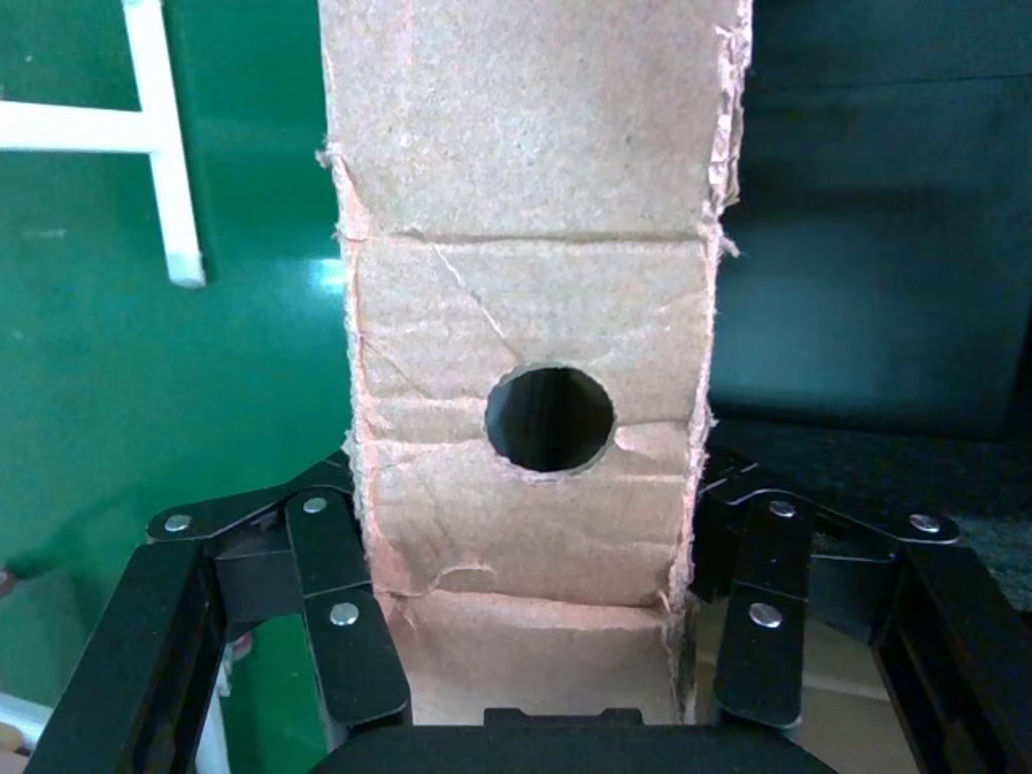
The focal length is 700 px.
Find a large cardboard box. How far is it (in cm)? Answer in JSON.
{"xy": [534, 120], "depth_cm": 9.4}
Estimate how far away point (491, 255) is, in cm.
10.0
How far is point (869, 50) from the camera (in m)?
0.352
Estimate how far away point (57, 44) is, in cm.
121.7
